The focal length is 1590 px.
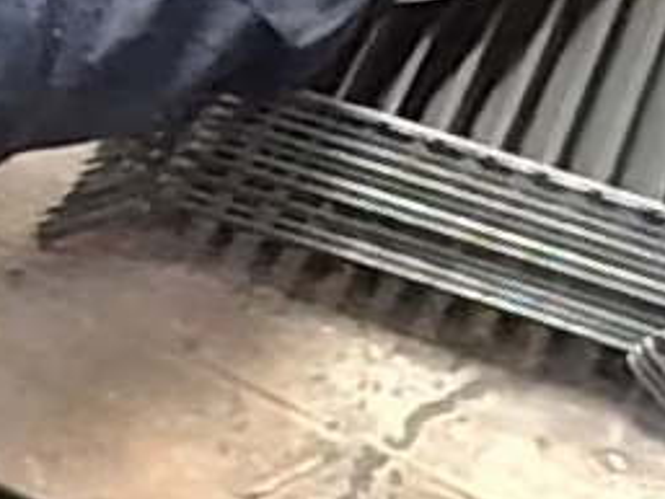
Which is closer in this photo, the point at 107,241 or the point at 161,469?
the point at 161,469

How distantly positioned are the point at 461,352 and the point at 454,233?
66 millimetres

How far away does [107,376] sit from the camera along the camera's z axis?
2.079 ft

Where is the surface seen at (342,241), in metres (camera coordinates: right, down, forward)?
(0.004, -0.003, 0.618)

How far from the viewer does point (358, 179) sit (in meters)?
0.599

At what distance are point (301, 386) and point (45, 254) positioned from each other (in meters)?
0.125

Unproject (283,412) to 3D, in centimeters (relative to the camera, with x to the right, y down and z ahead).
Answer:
(-1.9, 6.3, 62.3)

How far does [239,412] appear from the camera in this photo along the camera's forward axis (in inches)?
24.51

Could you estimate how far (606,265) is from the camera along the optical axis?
0.578m

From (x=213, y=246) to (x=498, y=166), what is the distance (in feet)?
0.486

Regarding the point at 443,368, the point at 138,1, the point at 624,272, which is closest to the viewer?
the point at 138,1

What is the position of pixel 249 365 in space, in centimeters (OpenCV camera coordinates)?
(-3.3, 4.6, 63.5)

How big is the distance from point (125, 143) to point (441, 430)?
16.6cm

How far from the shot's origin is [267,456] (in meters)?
0.612

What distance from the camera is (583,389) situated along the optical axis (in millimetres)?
630

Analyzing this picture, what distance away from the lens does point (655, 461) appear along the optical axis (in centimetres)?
61.1

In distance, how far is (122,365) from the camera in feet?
2.087

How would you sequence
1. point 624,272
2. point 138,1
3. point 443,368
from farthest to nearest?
point 443,368 > point 624,272 > point 138,1

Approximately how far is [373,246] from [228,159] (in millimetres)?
65

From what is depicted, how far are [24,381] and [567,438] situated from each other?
8.43 inches

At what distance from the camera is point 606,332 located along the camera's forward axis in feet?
1.943

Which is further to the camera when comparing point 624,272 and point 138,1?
point 624,272
